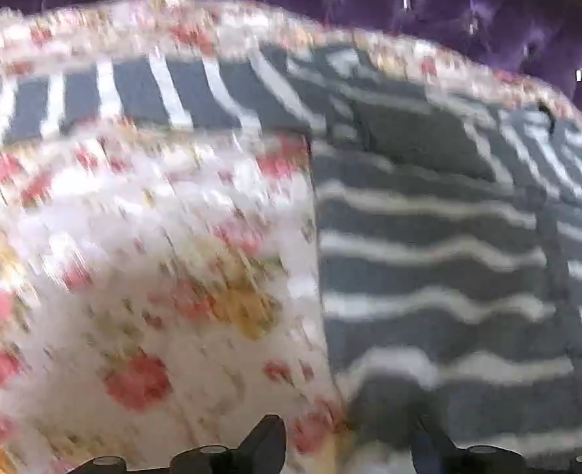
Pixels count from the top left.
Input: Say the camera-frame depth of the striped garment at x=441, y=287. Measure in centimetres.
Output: roughly 21.8 cm
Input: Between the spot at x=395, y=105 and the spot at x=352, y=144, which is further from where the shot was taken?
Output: the spot at x=395, y=105
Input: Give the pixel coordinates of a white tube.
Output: I don't see the white tube anywhere in the frame.
